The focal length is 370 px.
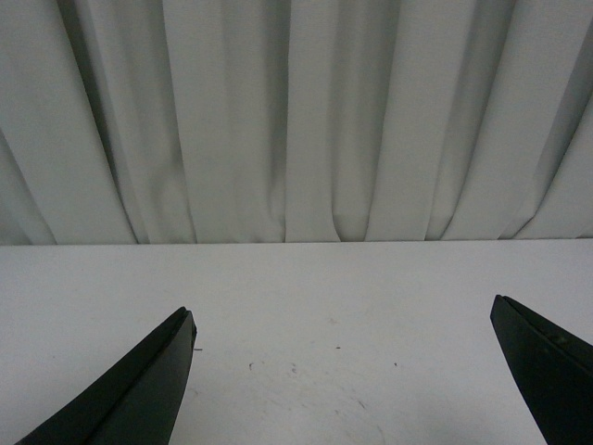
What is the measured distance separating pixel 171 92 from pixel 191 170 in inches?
4.16

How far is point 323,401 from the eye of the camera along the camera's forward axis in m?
0.37

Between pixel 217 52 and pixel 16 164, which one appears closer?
pixel 217 52

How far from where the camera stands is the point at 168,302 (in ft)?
1.63

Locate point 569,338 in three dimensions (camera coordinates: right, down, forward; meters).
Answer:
(0.058, 0.024, 0.078)

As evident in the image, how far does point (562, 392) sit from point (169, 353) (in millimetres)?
85

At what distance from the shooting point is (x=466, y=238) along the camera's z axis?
0.62m

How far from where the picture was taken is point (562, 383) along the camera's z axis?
0.08 meters

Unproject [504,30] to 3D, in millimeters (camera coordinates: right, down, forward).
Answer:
(247, -234, 434)

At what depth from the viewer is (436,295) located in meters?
0.51

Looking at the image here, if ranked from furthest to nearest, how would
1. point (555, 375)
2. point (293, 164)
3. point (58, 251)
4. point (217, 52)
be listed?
1. point (58, 251)
2. point (293, 164)
3. point (217, 52)
4. point (555, 375)

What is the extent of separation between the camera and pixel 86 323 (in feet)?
1.54

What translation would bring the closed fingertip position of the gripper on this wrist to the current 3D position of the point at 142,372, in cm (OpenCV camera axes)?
(-3.9, 0.7, -2.7)

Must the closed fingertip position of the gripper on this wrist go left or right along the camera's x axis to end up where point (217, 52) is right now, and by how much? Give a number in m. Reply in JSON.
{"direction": "left", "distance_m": 0.100}

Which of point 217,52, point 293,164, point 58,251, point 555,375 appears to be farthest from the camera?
point 58,251

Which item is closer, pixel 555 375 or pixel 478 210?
pixel 555 375

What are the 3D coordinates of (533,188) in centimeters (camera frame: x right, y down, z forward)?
(35.8, -5.8, 55.5)

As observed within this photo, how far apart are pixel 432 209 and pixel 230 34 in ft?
1.25

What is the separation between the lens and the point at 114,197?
0.57m

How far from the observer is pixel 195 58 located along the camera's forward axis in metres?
0.43

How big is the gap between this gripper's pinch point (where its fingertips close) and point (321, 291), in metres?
0.42

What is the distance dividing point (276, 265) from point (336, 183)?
0.15m

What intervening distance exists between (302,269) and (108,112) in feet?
1.14

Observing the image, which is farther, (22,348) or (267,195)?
(267,195)

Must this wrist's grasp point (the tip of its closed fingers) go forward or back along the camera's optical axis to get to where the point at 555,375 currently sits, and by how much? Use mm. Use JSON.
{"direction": "back", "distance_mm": 22}

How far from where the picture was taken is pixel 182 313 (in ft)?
0.31

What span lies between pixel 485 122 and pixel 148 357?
519 mm
